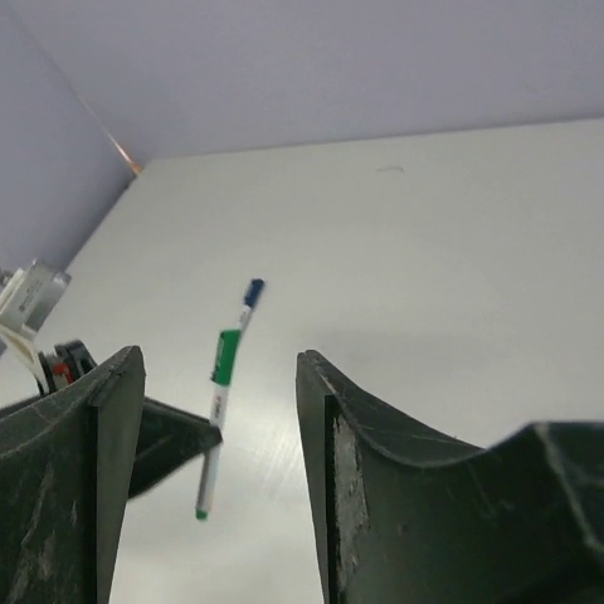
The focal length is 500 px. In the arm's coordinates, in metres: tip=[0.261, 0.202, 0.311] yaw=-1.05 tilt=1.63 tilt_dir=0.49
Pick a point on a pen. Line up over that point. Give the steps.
Pen: pixel (212, 468)
Where the gripper would land: (421, 586)
Offset right in the image ~ -0.114 m
Offset up in the image ~ 0.067 m
Image right, in the arm's axes = (cos(yaw), sin(yaw)) = (cos(-1.05), sin(-1.05)) = (0.498, -0.867)
Image up, in the arm's axes = (-sin(yaw), cos(yaw)) = (0.867, 0.498)
Move = offset right * image right + offset up * image up = -0.114 * (0.498, -0.867) + 0.067 * (0.867, 0.498) = (0.001, 0.132) m
New position = tip + move = (0.261, 0.202) + (0.001, 0.132) = (0.262, 0.334) m
Length of the move = sqrt(0.001**2 + 0.132**2) = 0.132 m
Lined up before moving (within 0.02 m)? 0.132 >= 0.02, so no
